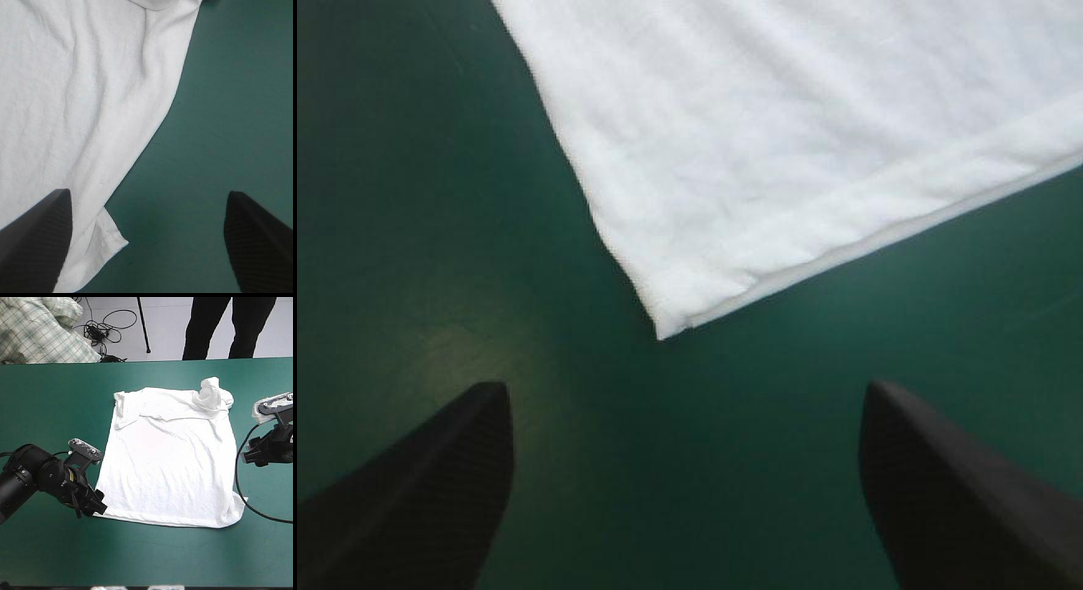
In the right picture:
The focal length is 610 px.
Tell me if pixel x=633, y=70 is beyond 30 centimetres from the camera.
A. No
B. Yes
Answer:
A
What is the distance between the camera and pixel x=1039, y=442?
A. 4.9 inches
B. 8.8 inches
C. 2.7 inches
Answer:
B
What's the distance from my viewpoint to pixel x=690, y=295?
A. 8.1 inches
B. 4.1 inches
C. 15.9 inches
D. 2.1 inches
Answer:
A
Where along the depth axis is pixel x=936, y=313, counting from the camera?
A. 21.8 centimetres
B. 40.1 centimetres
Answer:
A
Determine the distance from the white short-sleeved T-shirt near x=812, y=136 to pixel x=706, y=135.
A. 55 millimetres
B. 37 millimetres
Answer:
B
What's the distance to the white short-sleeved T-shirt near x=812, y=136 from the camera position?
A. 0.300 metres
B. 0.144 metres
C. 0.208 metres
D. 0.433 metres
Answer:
C
